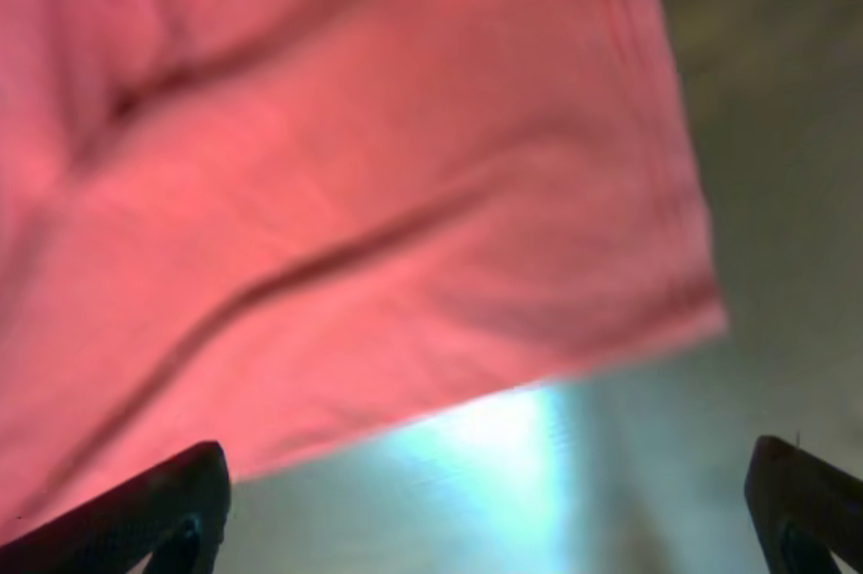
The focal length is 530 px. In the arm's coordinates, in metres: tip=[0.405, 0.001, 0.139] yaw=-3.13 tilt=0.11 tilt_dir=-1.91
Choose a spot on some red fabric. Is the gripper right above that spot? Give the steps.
Red fabric: pixel (338, 218)
Going straight down, the gripper lands at: (473, 259)
Gap right in the picture ≈ -0.059 m
Gap up in the picture ≈ 0.020 m
Picture right, in the arm's axes = (cos(yaw), sin(yaw)) = (cos(-3.13), sin(-3.13)) = (-1.000, -0.012)
Picture up, in the arm's axes = (-sin(yaw), cos(yaw)) = (0.012, -1.000)
Move = gap right · picture right + gap up · picture up = -0.059 · (-1.000, -0.012) + 0.020 · (0.012, -1.000) = (0.059, -0.019) m
Goal = tip + move = (0.405, 0.001) + (0.059, -0.019) = (0.464, -0.018) m
Distance to move = √(0.059² + (-0.019)²) = 0.062 m
Lined up (within 0.02 m)? 0.062 ≥ 0.02, so no
